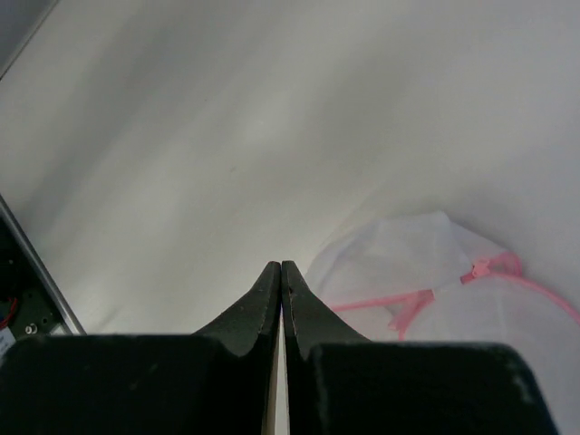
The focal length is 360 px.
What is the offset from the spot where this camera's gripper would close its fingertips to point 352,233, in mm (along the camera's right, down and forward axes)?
(63, -8, 188)

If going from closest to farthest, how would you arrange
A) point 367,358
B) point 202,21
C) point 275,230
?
point 367,358 < point 275,230 < point 202,21

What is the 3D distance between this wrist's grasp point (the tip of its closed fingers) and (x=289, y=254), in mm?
206

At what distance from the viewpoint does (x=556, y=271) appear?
28.7 centimetres

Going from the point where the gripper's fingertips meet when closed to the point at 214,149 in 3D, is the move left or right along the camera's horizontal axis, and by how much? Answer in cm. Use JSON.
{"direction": "left", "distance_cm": 7.8}

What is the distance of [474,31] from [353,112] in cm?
12.5

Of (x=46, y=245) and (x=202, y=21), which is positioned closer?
(x=202, y=21)

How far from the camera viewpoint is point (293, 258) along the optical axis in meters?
0.35

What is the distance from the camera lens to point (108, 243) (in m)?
0.42

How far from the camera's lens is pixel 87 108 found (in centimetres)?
44.3

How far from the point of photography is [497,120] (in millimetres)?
305

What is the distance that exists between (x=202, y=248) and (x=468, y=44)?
1.063ft

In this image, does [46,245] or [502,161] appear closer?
[502,161]

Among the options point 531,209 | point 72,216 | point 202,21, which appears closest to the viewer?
point 531,209

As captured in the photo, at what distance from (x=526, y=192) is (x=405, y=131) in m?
0.11

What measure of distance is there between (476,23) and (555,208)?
0.18 m

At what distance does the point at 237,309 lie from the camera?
9.3 centimetres

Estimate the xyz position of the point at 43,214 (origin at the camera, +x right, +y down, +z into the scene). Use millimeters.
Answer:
(-320, -8, 456)

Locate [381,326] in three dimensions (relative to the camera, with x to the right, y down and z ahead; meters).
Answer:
(0.084, 0.097, 0.325)

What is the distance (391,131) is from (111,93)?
0.34 metres

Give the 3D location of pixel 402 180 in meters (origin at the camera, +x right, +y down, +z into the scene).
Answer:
(0.104, -0.037, 0.326)

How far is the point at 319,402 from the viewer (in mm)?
33

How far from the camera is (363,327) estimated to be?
329 millimetres

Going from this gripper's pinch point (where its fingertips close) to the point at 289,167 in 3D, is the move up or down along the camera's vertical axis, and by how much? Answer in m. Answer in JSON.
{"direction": "up", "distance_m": 0.074}

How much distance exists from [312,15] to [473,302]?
315 millimetres

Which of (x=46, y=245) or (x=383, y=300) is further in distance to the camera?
(x=46, y=245)

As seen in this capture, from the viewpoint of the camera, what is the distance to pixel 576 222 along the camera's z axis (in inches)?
11.20
